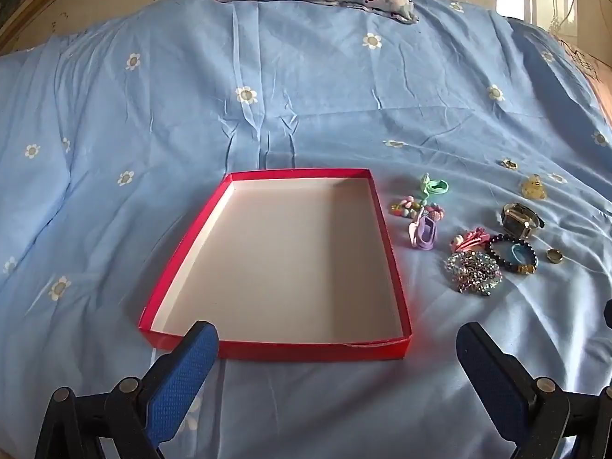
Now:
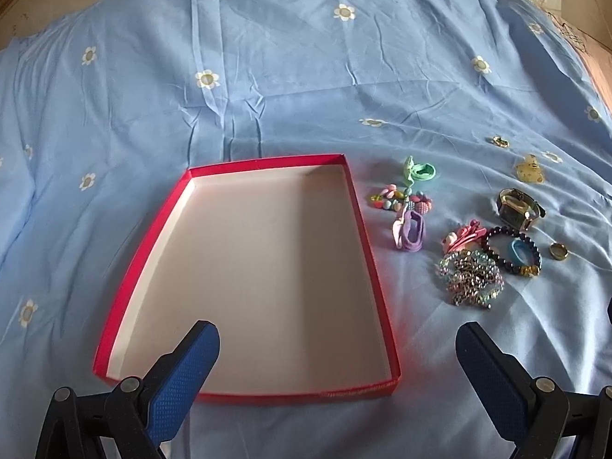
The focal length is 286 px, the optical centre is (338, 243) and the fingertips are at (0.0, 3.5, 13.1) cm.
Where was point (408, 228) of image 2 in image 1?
[422, 231]
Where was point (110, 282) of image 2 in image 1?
[151, 267]
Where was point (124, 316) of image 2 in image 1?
[168, 291]
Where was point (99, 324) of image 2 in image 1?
[141, 299]
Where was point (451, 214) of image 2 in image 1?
[460, 223]
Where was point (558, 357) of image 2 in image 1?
[549, 338]
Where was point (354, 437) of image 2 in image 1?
[369, 390]
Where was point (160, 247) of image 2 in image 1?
[202, 240]
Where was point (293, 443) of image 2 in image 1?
[315, 394]
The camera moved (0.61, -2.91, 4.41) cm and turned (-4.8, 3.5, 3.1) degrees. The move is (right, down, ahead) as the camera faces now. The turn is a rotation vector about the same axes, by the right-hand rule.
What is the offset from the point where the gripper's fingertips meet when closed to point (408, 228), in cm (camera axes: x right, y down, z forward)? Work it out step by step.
Same point in image 1: (422, 231)
Lens distortion: small
Without the rotation = (422, 231) rotated by (4.8, -3.5, -3.1) degrees = (402, 203)
Disparity in y = 203 - 228 = -25 px
Pixels from centre = 203 - 243 = -40 px
Depth = (focal length * move down - pixels from centre * move ahead) / disparity = (286 * (-2.91) - (-40) * 4.41) / (-25) = (-832.26 - (-176.4)) / (-25) = -655.86 / (-25) = 26.2 cm
Right of the camera = (x - centre x) * depth / focal length = (408 - 338) * 26.2 / 286 = 6.4 cm
Down from the camera = (y - centre y) * depth / focal length = (228 - 243) * 26.2 / 286 = -1.4 cm
Offset = (right, down, depth) - fingertips = (6.4, -1.4, 26.2) - (0.0, 3.5, 13.1) = (6.4, -4.9, 13.1) cm
If I closed now, would that point be between the fingertips? no
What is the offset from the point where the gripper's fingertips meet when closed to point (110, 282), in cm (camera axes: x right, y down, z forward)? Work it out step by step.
Same point in image 1: (151, 267)
Lens distortion: too large to triangulate
Depth ≈ 22.3 cm
Right of the camera ≈ -23.4 cm
Down from the camera ≈ 4.1 cm
Offset = (right, down, depth) - fingertips = (-23.4, 4.1, 22.3) - (0.0, 3.5, 13.1) = (-23.4, 0.6, 9.2) cm
If I closed now, would that point be between the fingertips? no
